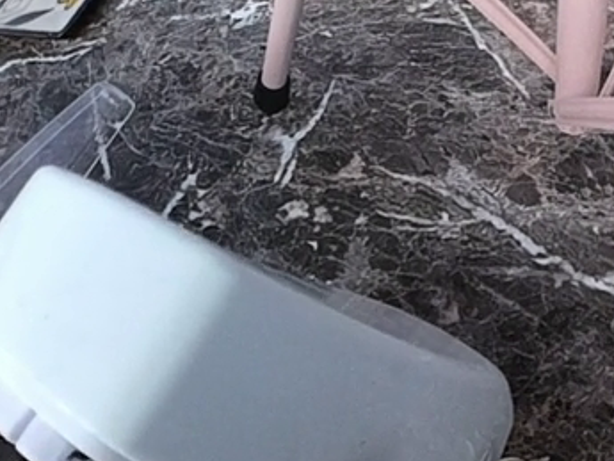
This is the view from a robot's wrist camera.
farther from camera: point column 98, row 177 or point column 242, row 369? point column 98, row 177
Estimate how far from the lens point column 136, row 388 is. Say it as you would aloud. sixty-one millimetres
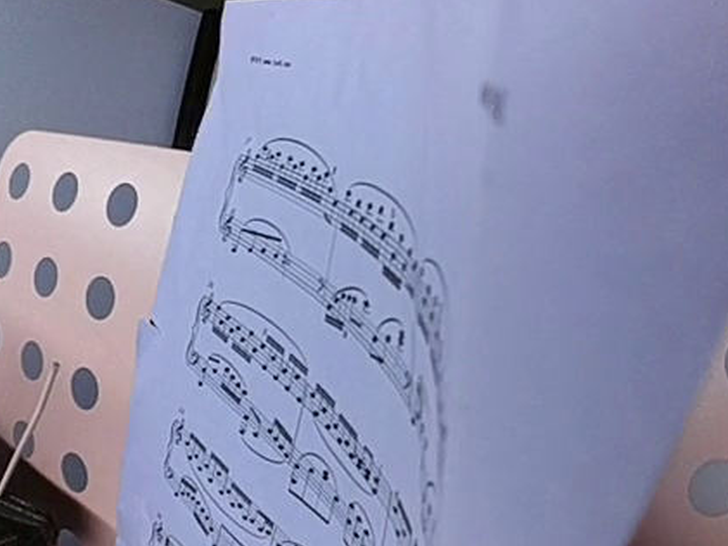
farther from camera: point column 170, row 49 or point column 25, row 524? point column 170, row 49
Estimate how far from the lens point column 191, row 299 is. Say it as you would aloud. two hundred twelve millimetres
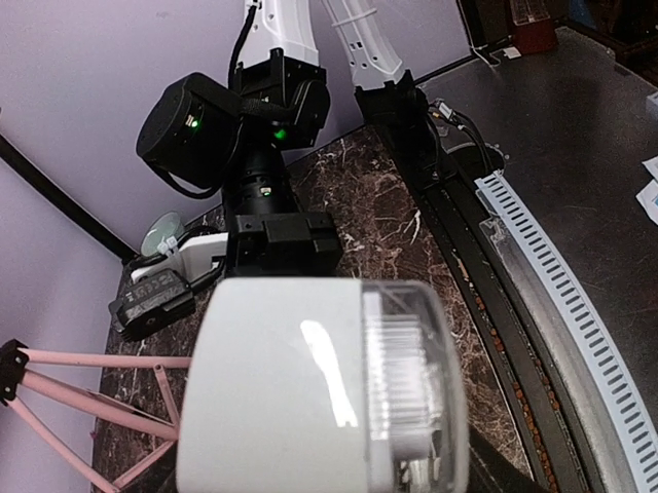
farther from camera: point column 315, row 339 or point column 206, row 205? point column 206, row 205
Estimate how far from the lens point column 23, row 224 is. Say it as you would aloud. six hundred one millimetres
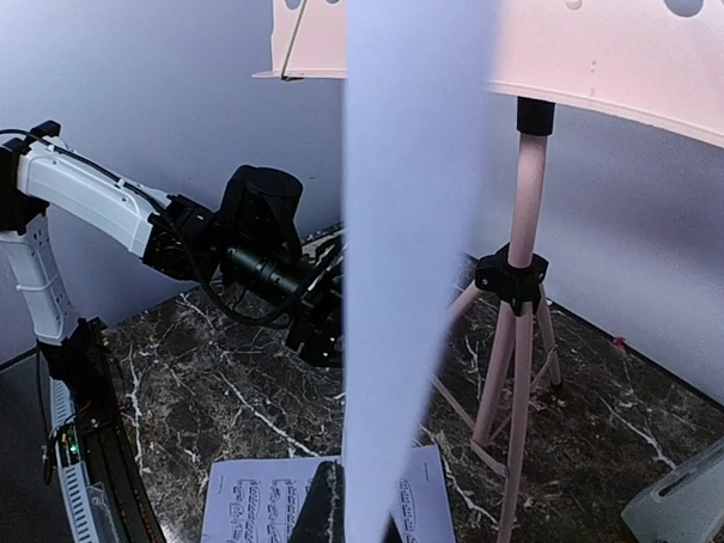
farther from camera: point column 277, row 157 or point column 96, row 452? point column 277, row 157
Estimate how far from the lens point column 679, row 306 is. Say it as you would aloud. four hundred ninety-nine millimetres
